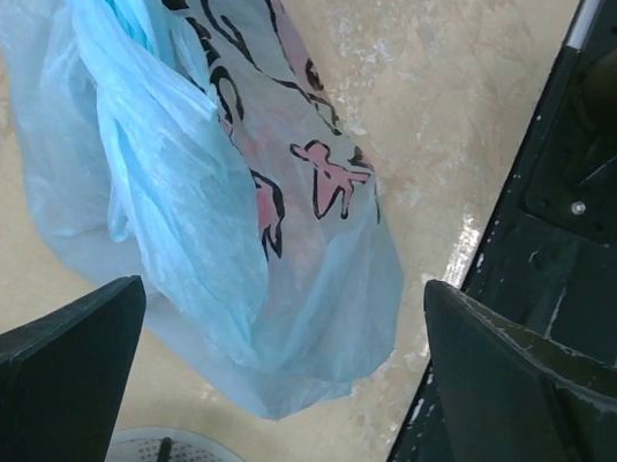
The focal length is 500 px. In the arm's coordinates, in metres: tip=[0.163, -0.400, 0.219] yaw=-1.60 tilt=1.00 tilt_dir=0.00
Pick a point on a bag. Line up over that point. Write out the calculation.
Bag: pixel (201, 181)
Spot straight below the gripper: (294, 290)
Error right in the image: about -0.031 m
Error up in the image: about 0.038 m
Image right, in the arm's axes = (cos(yaw), sin(yaw)) = (cos(-1.60), sin(-1.60)) = (-0.029, -1.000)
Image up, in the arm's axes = (-sin(yaw), cos(yaw)) = (1.000, -0.029)
Move = error right * image right + error up * image up = -0.031 * (-0.029, -1.000) + 0.038 * (1.000, -0.029) = (0.039, 0.030) m
Goal = tip + move = (0.163, -0.400) + (0.039, 0.030) = (0.202, -0.370) m
Distance to move = sqrt(0.039^2 + 0.030^2) = 0.049 m
Lined up before moving (within 0.02 m)? 0.049 >= 0.02, so no
